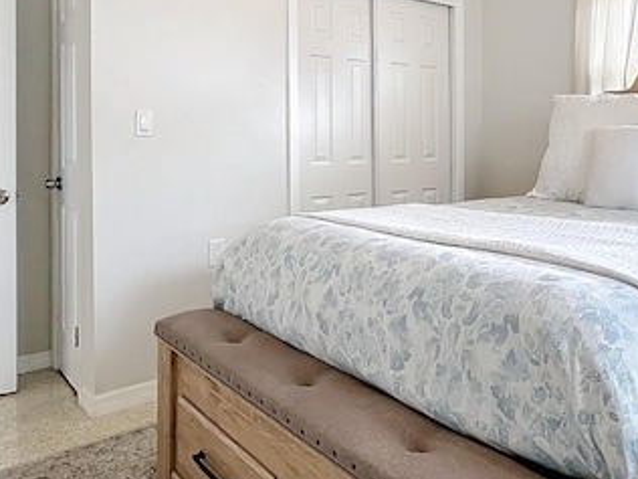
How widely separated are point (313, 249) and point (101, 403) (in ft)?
4.99

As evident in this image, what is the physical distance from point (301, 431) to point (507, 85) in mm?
3082

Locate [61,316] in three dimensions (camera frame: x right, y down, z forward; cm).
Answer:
(-124, 36, 338)

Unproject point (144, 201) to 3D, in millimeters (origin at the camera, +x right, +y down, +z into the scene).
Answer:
(-746, -189, 2875)

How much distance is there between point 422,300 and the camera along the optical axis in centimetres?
135

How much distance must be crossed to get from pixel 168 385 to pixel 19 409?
4.08ft

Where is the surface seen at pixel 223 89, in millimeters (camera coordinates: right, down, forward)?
(-447, -743, 3016)

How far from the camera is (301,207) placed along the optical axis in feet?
11.1

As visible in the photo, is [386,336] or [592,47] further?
[592,47]

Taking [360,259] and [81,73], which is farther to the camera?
[81,73]

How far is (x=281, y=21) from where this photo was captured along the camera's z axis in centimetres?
312

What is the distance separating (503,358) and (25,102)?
298 centimetres

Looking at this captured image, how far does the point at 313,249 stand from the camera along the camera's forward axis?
1798 mm

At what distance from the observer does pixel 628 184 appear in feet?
7.52

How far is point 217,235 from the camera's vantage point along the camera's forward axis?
308cm

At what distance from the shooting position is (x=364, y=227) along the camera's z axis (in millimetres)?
1870

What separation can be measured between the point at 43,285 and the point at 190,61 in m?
1.44

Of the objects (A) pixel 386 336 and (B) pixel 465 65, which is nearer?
(A) pixel 386 336

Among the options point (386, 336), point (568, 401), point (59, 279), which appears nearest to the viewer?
point (568, 401)

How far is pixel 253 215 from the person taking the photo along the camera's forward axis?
318 centimetres

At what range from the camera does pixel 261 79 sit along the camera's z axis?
123 inches

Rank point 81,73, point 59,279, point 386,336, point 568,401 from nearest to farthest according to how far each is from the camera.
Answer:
point 568,401 < point 386,336 < point 81,73 < point 59,279

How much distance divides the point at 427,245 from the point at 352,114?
215 centimetres
